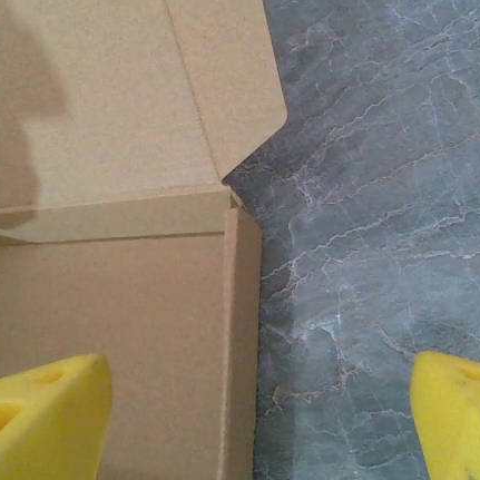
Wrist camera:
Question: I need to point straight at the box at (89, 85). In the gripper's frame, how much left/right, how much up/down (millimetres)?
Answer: You'd move 71 mm left and 40 mm up.

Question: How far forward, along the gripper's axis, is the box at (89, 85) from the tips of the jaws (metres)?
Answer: That'd be 0.118 m.

